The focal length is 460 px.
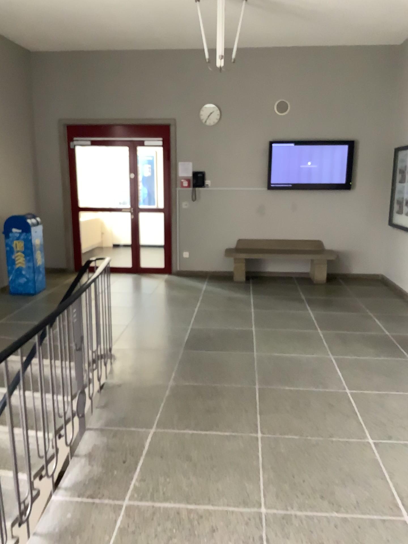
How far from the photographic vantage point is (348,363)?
3957 mm

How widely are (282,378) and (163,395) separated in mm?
977

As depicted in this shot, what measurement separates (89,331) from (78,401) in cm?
63

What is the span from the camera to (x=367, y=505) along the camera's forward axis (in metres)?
2.27

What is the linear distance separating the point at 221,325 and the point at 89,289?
1724 millimetres

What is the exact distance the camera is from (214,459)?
8.65 ft

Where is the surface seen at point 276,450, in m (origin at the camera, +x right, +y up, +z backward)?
(0.44, -1.10, -2.71)

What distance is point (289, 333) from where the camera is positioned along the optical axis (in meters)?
4.66

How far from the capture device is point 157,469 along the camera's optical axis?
100.0 inches

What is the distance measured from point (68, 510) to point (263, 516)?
949 mm

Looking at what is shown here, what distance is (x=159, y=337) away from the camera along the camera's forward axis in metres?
4.61

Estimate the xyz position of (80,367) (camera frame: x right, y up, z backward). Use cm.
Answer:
(-79, -66, -294)

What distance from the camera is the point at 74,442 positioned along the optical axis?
274cm

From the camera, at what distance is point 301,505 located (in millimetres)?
2264

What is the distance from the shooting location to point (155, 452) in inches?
106

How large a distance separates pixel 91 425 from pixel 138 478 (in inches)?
25.5

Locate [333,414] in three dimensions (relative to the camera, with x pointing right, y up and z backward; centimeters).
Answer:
(89, -102, -312)
